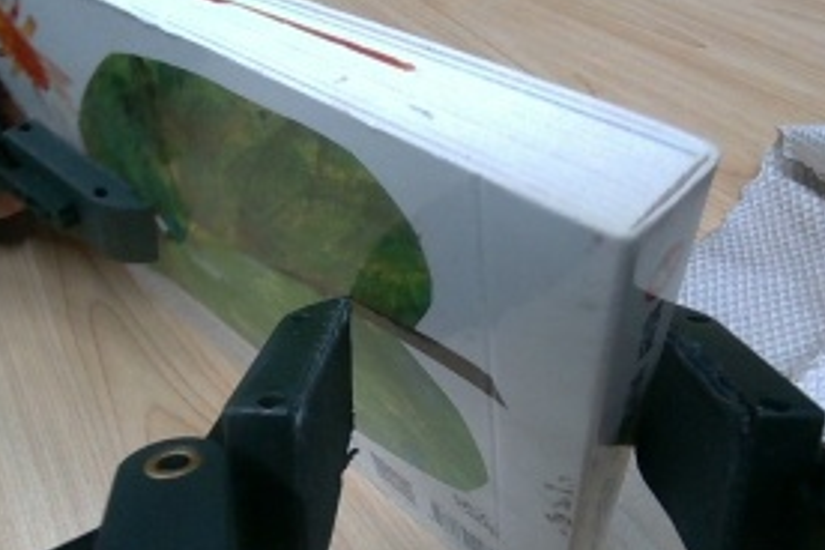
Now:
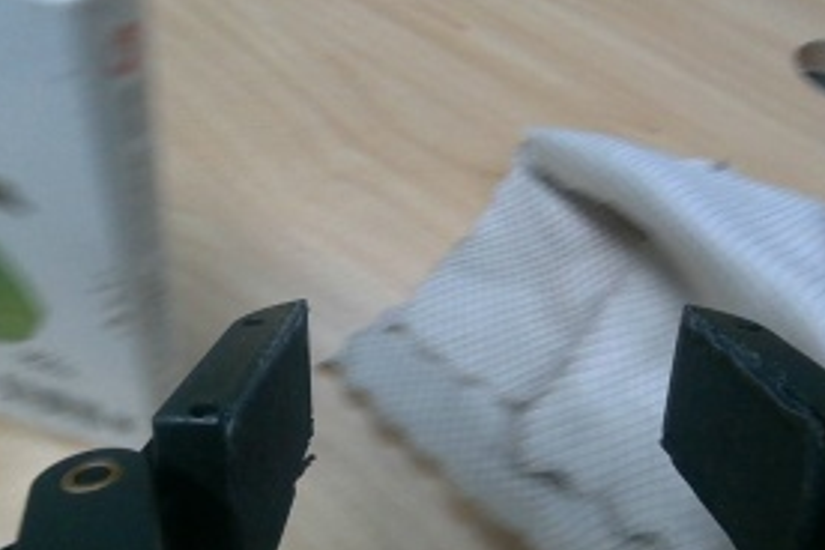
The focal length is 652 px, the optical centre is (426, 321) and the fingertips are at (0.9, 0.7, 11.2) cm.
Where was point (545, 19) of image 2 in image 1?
[787, 34]
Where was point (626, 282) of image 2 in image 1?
out of view
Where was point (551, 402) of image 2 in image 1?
[815, 377]
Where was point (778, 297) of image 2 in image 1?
out of view
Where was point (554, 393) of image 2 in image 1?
[818, 368]
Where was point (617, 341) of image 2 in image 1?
out of view
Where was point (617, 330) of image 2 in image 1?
out of view
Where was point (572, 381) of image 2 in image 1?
out of view
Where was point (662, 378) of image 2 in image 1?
out of view
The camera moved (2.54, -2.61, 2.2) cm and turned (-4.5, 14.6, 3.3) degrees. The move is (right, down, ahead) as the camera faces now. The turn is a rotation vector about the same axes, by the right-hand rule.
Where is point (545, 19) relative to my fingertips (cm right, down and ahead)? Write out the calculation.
In image 1: (787, 34)
Lens distortion: too large to triangulate
Depth by eye: about 29.6 cm
Right of the camera = (x - centre x) * depth / focal length = (545 - 426) * 29.6 / 652 = 5.4 cm
Down from the camera = (y - centre y) * depth / focal length = (19 - 321) * 29.6 / 652 = -13.7 cm
Offset = (right, down, depth) - fingertips = (5.4, -13.7, 29.6) - (0.9, 0.7, 11.2) = (4.5, -14.4, 18.4) cm
Between the fingers? no
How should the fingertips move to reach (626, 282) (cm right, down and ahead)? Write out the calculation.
In image 1: out of view, so can't triangulate
Depth by eye: about 19.7 cm
Right of the camera = (x - centre x) * depth / focal length = (626 - 426) * 19.7 / 652 = 6.0 cm
Down from the camera = (y - centre y) * depth / focal length = (282 - 321) * 19.7 / 652 = -1.2 cm
Offset = (right, down, depth) - fingertips = (6.0, -1.2, 19.7) - (0.9, 0.7, 11.2) = (5.1, -1.9, 8.5) cm
Between the fingers? no
